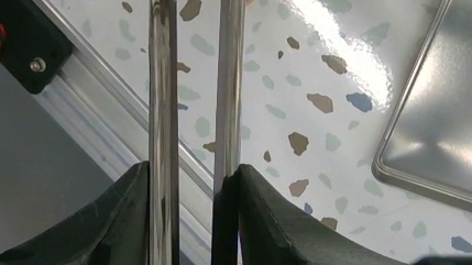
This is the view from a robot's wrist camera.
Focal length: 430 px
Please report the distance between the fingertips and the tray at (461,141). Reply in plain English.
The gap between the jaw tips and the tray at (461,141) is about 22.0 cm.
